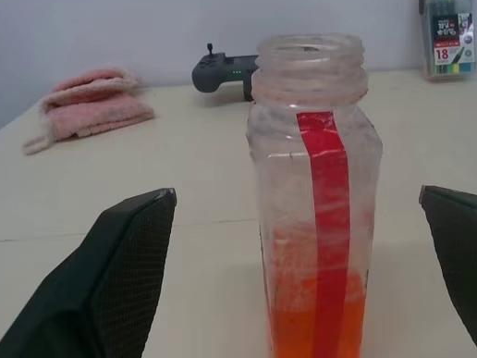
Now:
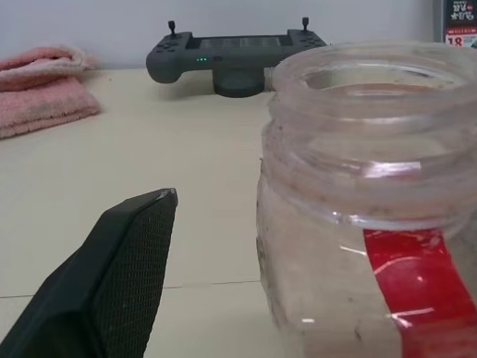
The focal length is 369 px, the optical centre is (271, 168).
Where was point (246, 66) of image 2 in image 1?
hidden
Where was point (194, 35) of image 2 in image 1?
[227, 55]
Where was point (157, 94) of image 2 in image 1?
[200, 103]
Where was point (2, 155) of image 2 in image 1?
[84, 149]
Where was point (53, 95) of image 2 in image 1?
[116, 104]
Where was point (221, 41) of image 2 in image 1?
[249, 58]
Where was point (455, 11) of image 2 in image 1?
[440, 28]
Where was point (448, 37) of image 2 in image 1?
[436, 49]
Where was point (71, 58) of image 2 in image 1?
[123, 78]
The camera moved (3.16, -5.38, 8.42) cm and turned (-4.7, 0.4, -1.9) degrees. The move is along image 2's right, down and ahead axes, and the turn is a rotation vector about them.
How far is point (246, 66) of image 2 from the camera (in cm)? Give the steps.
Match in image 1: hidden, so can't triangulate
Depth by eye ≈ 42.1 cm
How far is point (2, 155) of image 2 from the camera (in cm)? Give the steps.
Match in image 1: (84, 149)
Lens distortion: too large to triangulate
Depth by eye ≈ 34.4 cm
